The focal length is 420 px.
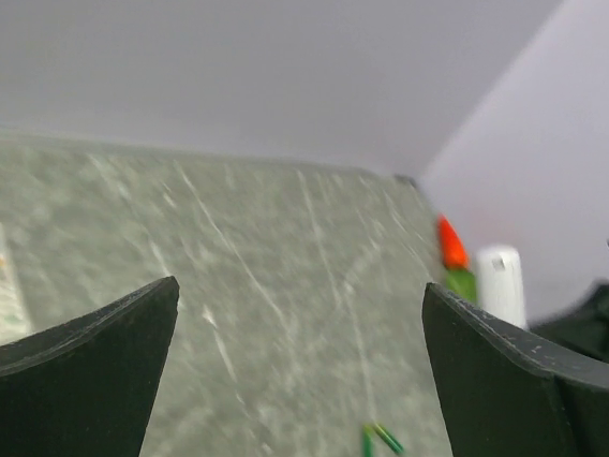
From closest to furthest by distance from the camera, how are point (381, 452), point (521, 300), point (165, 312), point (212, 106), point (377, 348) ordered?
point (165, 312)
point (521, 300)
point (381, 452)
point (377, 348)
point (212, 106)

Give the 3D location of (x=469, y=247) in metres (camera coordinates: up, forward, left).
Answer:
(-0.042, 0.929, -0.369)

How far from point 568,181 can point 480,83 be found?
10.65 inches

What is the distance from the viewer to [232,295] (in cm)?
53.7

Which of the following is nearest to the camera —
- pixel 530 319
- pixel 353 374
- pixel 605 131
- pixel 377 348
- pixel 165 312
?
pixel 165 312

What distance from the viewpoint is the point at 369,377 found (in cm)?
54.1

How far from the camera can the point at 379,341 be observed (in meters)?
0.593

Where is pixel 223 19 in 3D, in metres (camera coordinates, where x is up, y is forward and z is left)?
(0.278, 0.567, 0.108)

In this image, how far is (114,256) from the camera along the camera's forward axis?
1.644ft

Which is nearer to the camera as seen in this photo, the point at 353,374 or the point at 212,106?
the point at 353,374

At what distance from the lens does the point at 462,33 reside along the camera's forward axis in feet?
2.455

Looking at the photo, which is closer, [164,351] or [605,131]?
[164,351]

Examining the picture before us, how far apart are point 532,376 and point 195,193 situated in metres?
0.609

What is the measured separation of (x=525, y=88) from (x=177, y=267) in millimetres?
749

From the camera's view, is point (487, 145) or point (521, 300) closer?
point (521, 300)

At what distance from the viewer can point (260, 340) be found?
0.507 m

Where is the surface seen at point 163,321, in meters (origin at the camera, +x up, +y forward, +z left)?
(-0.030, 0.137, 0.046)

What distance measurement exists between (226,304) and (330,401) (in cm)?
17.3

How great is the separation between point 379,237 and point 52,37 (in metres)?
0.570

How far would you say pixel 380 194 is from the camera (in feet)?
2.953

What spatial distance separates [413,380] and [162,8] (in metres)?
0.583

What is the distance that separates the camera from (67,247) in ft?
1.580

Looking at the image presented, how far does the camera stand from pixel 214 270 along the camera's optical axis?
552 mm
